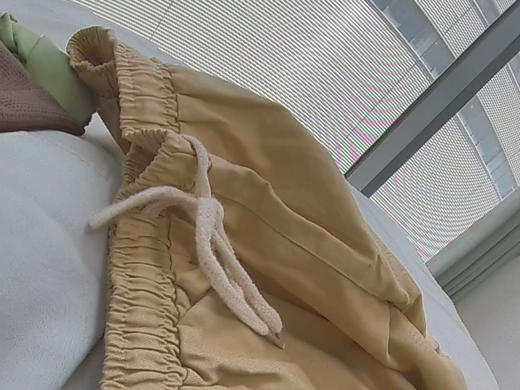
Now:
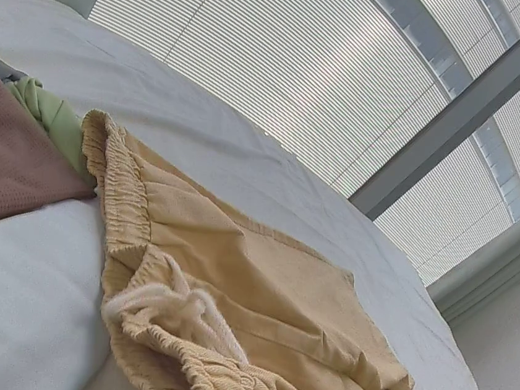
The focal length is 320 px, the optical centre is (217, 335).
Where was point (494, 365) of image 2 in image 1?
[493, 342]
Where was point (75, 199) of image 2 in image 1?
[55, 129]
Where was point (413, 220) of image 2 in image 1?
[402, 202]
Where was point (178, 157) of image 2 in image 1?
hidden
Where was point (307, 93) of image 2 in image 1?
[290, 76]
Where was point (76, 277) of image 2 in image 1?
[56, 210]
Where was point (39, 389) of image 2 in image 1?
[3, 373]
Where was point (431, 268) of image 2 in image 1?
[421, 250]
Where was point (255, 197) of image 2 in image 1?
hidden
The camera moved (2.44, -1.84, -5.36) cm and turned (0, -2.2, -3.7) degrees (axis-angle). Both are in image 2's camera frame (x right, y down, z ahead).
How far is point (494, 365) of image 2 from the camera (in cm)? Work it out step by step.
Same point in image 1: (493, 342)
Lens distortion: too large to triangulate
Depth by eye ≈ 154.1 cm
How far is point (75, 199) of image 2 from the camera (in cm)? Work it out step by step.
Same point in image 1: (55, 129)
Lens distortion: too large to triangulate
Depth by eye ≈ 19.4 cm
